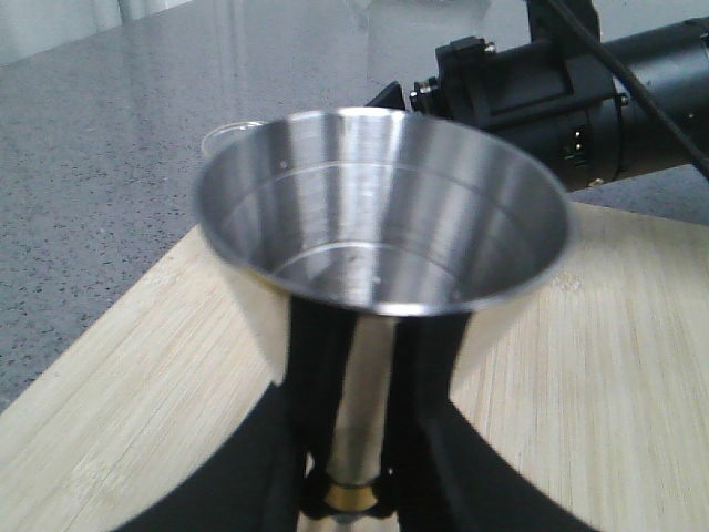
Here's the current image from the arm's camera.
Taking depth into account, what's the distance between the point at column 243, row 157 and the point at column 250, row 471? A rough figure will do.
About 5cm.
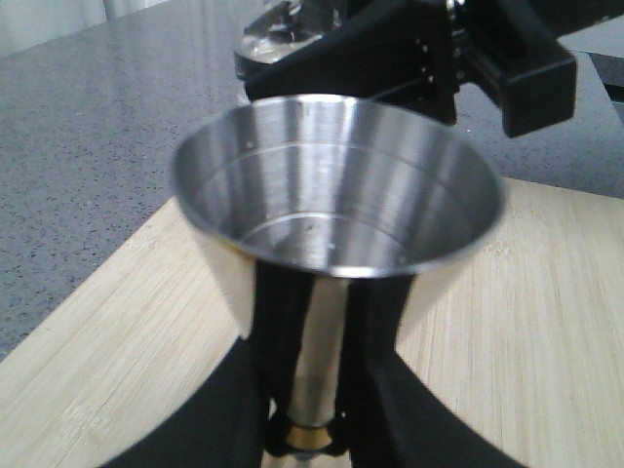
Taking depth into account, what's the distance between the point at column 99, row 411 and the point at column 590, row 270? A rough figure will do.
About 24cm.
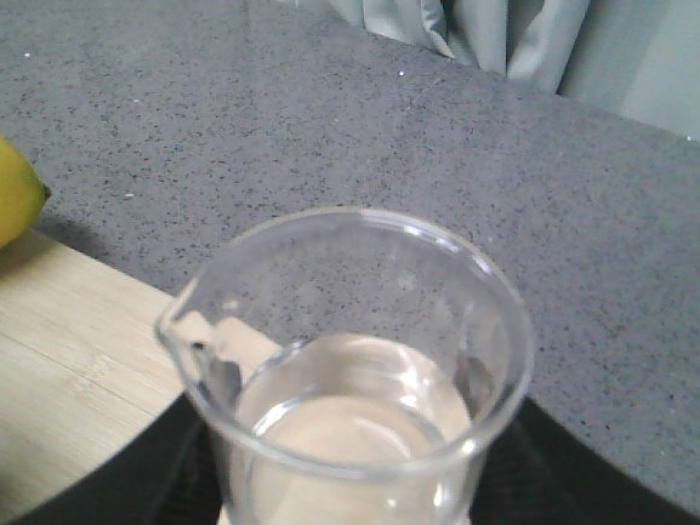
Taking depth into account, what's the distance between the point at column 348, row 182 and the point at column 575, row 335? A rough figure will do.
About 15cm.
